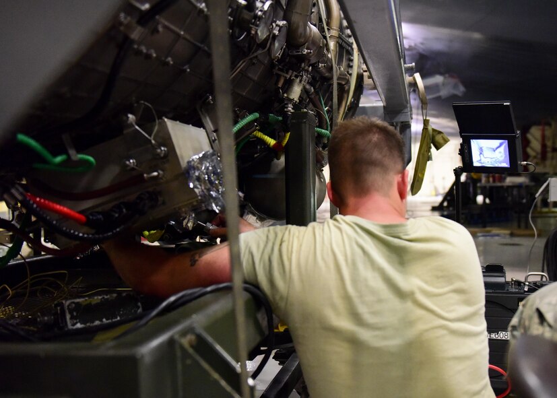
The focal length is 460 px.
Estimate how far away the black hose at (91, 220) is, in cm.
81.7
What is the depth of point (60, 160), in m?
0.835
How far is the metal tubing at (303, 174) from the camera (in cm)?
134.1
